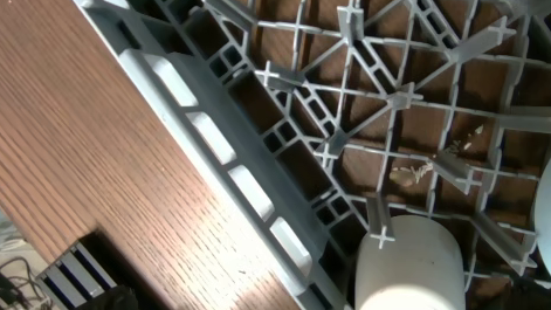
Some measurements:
Input: Need depth of point (350,273) from the camera.
[a] 28 cm
[b] 49 cm
Output: [a] 28 cm
Input: is point (371,49) more distant from the lens than point (9,191)
[a] Yes
[b] No
Output: [b] No
Input: Which one's nearer, point (159,197) or point (29,248)?
[a] point (159,197)
[b] point (29,248)
Output: [a] point (159,197)
Input: Relative to the camera, is point (2,288) farther off than point (233,166)?
[a] Yes
[b] No
Output: [a] Yes
Input: Please determine how far apart point (2,288) and point (233,166) are.
[a] 244 cm
[b] 403 cm
[c] 148 cm
[d] 664 cm
Output: [c] 148 cm
Input: Judging from the image, how far is point (371,49) from point (350,273)?
[a] 16 cm
[b] 9 cm
[c] 6 cm
Output: [a] 16 cm
